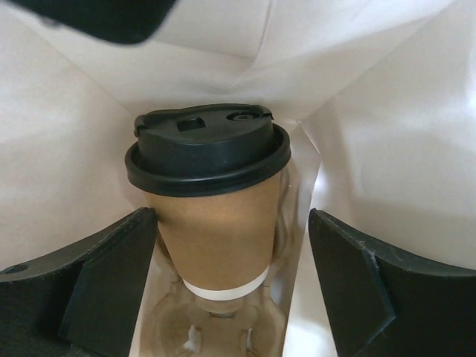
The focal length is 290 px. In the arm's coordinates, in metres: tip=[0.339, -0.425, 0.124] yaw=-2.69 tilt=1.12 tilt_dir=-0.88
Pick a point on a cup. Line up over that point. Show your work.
Cup: at (207, 163)
Spot straight below the gripper: (232, 215)
Offset right in the image: about 0.010 m (measured parallel to the ground, though from here the point appears left of the landing spot)
Offset up in the image: about 0.016 m
Image right, in the arm's axes = (cos(yaw), sin(yaw)) = (cos(-2.69), sin(-2.69)) = (-0.900, -0.436)
Image up, in the arm's axes = (-sin(yaw), cos(yaw)) = (0.436, -0.900)
Move = offset right * image right + offset up * image up = 0.010 * (-0.900, -0.436) + 0.016 * (0.436, -0.900) = (-0.002, -0.019) m
New position = tip + move = (0.339, -0.425) + (-0.002, -0.019) = (0.337, -0.444) m
Length of the move = sqrt((-0.002)^2 + (-0.019)^2) = 0.019 m
Lined up to begin with (within 0.02 m)? 0.019 < 0.02, so yes
